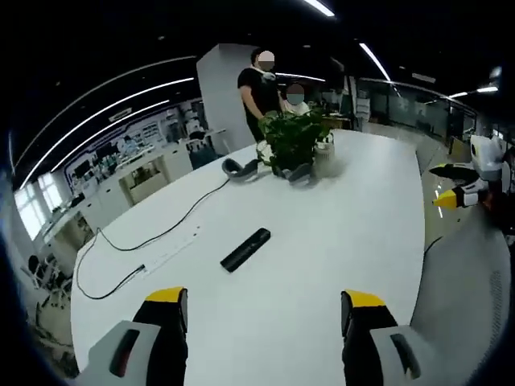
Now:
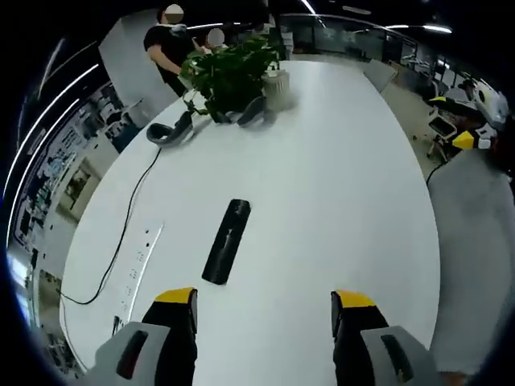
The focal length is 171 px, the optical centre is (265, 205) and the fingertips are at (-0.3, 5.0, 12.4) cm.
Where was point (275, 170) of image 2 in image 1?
[299, 218]
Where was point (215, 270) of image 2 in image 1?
[231, 262]
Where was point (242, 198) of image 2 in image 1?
[268, 229]
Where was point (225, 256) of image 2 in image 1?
[242, 257]
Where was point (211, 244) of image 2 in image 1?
[236, 247]
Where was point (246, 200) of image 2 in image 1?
[269, 231]
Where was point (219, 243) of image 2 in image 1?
[241, 249]
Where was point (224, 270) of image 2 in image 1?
[236, 264]
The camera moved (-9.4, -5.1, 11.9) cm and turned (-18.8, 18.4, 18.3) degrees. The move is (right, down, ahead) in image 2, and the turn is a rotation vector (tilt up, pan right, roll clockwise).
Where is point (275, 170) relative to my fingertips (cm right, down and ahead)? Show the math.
Match in image 1: (299, 218)
Lens distortion: small
Corrected for the turn = (299, 218) rotated by (18.8, -18.4, -18.3) degrees = (237, 159)
Shift in x = 237 - 275 = -38 px
Pixels from centre = 237 - 265 = -28 px
Depth = (focal length * move right - pixels from centre * move ahead) / shift = (171 * (-9.4) - (-28) * 11.9) / (-38) = (-1607.4 - (-333.2)) / (-38) = -1274.2 / (-38) = 33.5 cm
Right of the camera: about 2.0 cm
Down from the camera: about -7.2 cm
Offset = (right, down, depth) - fingertips = (2.0, -7.2, 33.5) - (-0.3, 5.0, 12.4) = (2.3, -12.2, 21.1) cm
If I closed now, would that point be between the fingertips? no
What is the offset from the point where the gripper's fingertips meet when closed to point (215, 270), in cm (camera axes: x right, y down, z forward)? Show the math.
Match in image 1: (231, 262)
Lens distortion: small
Corrected for the turn = (231, 262) rotated by (18.8, -18.4, -18.3) degrees = (185, 224)
Shift in y = 224 - 270 = -46 px
Pixels from centre = 224 - 205 = 19 px
Depth = (focal length * move down - pixels from centre * move ahead) / shift = (171 * (-5.1) - 19 * 11.9) / (-46) = (-872.1 - 226.1) / (-46) = -1098.2 / (-46) = 23.9 cm
Right of the camera: about -7.7 cm
Down from the camera: about 9.9 cm
Offset = (right, down, depth) - fingertips = (-7.7, 9.9, 23.9) - (-0.3, 5.0, 12.4) = (-7.4, 4.9, 11.5) cm
If I closed now, would that point be between the fingertips? no
